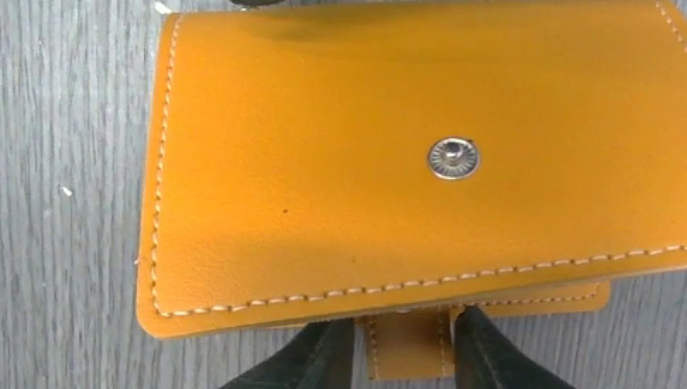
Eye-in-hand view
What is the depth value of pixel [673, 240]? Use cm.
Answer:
The depth is 8.9 cm.
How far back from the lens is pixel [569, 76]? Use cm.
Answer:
10.9 cm.
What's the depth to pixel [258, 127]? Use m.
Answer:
Roughly 0.109 m.
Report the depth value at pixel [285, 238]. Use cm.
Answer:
It's 9.7 cm away.
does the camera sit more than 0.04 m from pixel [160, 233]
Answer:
Yes
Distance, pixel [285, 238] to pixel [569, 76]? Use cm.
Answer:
They're about 5.9 cm apart.
